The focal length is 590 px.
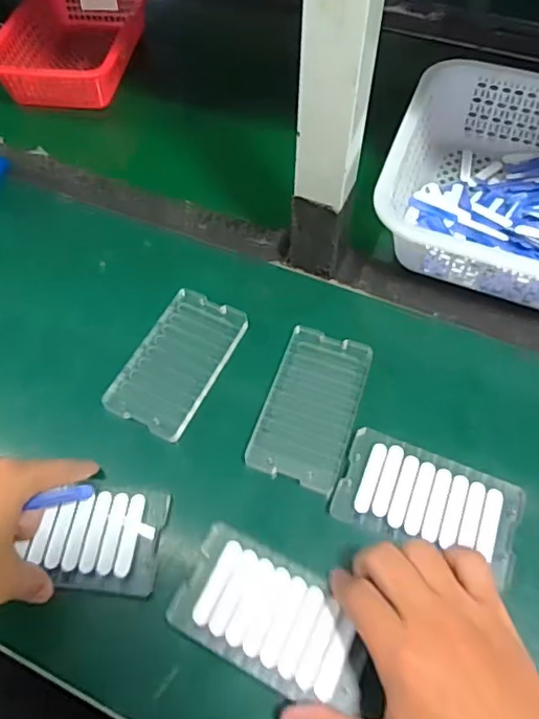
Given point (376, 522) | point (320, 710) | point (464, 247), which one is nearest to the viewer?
point (320, 710)

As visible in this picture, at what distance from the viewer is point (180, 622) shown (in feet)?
1.302

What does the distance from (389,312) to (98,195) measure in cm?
31.9

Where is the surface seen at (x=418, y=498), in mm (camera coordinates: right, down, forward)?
(104, 94, 430)

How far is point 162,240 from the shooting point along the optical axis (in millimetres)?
558

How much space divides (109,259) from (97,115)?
10.33 inches

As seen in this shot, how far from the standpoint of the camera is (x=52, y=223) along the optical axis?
56.7 cm

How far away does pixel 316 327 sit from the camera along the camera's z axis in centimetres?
50.9

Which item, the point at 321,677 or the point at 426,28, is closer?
the point at 321,677

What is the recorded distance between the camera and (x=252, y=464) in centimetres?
45.0

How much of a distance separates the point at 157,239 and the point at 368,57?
27.6 cm

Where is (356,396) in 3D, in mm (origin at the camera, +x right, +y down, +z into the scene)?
(67, 25, 466)

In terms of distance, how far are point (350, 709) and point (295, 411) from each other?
185 mm

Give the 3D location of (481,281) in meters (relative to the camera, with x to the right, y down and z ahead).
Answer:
(0.185, -0.071, 0.506)

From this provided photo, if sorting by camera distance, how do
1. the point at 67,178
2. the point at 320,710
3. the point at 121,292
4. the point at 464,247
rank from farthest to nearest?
the point at 67,178, the point at 121,292, the point at 464,247, the point at 320,710

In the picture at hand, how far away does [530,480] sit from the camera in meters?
0.439

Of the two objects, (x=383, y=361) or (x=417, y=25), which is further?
(x=417, y=25)

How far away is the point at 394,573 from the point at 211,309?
0.825ft

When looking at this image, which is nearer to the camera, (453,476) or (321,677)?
(321,677)

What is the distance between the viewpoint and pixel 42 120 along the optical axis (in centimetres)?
66.9

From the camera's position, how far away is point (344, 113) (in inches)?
14.74

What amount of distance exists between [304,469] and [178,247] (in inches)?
9.60

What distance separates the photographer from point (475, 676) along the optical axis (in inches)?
12.77
